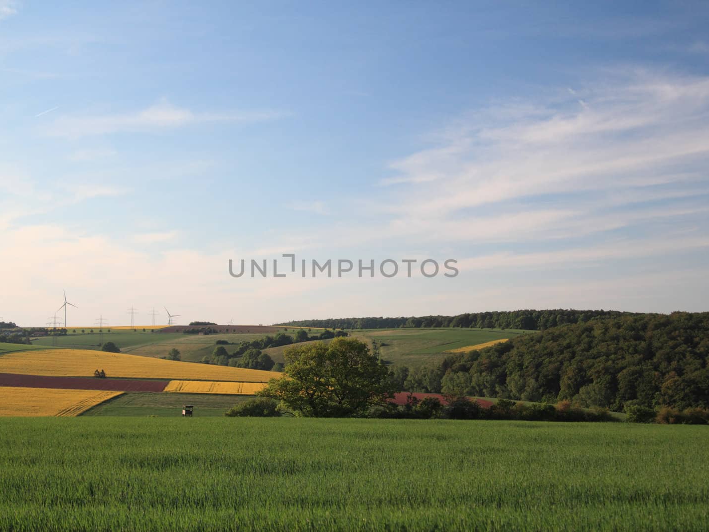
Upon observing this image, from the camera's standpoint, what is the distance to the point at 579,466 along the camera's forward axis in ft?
47.1

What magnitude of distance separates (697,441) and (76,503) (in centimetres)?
2665

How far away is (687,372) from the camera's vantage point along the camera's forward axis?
3096 inches

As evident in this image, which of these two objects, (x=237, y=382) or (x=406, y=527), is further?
(x=237, y=382)

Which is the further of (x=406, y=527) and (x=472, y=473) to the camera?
(x=472, y=473)

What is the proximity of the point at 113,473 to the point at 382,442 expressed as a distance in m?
11.0

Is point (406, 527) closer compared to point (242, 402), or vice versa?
point (406, 527)

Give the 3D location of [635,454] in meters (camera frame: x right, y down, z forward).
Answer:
(9.19, 6.20, 18.08)

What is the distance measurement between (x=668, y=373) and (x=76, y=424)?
7895cm

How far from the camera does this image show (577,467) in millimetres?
14079

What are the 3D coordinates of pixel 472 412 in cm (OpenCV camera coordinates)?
(1061, 1320, 4931)

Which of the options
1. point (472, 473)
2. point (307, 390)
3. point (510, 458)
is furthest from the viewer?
point (307, 390)

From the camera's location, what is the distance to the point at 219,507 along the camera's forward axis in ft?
28.5

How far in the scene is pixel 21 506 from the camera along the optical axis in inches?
335

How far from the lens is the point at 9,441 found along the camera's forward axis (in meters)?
18.8

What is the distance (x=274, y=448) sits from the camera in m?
17.5

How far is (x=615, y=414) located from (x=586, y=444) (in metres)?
41.6

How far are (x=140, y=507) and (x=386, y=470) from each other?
598 centimetres

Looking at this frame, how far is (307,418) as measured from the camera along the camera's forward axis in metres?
43.7

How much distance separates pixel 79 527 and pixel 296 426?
76.3 ft

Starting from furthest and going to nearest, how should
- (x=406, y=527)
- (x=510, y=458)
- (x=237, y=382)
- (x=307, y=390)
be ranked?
(x=237, y=382), (x=307, y=390), (x=510, y=458), (x=406, y=527)

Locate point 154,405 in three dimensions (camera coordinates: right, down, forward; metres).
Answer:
(-22.12, 15.46, 59.57)

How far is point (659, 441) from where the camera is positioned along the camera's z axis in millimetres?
24729
